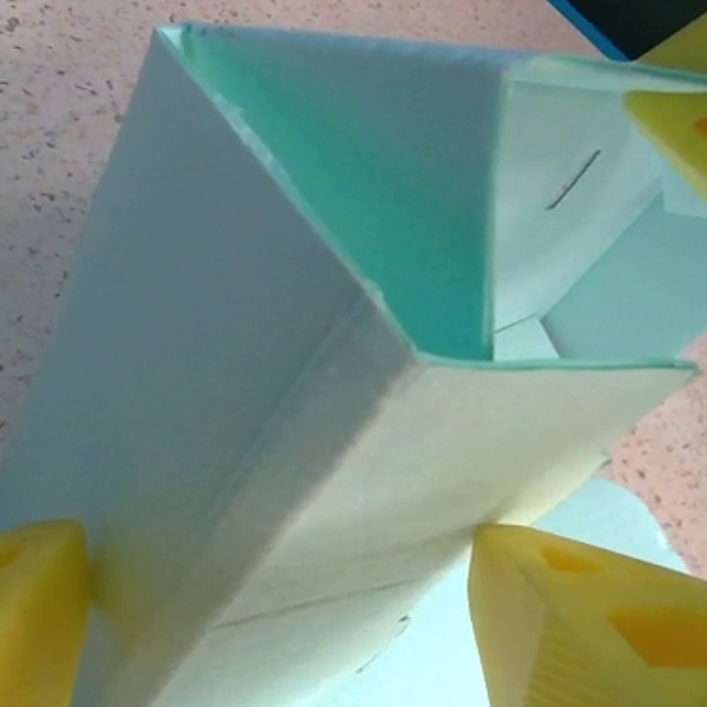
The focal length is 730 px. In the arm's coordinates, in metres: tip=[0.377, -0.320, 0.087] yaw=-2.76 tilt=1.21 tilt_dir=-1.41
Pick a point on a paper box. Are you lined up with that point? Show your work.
Paper box: pixel (289, 218)
Spot straight below the gripper: (279, 559)
Gap right in the picture ≈ -0.024 m
Gap up in the picture ≈ 0.014 m
Picture right, in the arm's axes = (cos(yaw), sin(yaw)) = (cos(-2.76), sin(-2.76)) = (-0.928, -0.372)
Picture up, in the arm's axes = (-sin(yaw), cos(yaw)) = (0.372, -0.928)
Move = gap right × picture right + gap up × picture up = -0.024 × (-0.928, -0.372) + 0.014 × (0.372, -0.928) = (0.027, -0.004) m
New position = tip + move = (0.377, -0.320) + (0.027, -0.004) = (0.404, -0.324) m
Distance to move = √(0.027² + (-0.004)²) = 0.027 m
Lined up (within 0.02 m)? 0.027 ≥ 0.02, so no
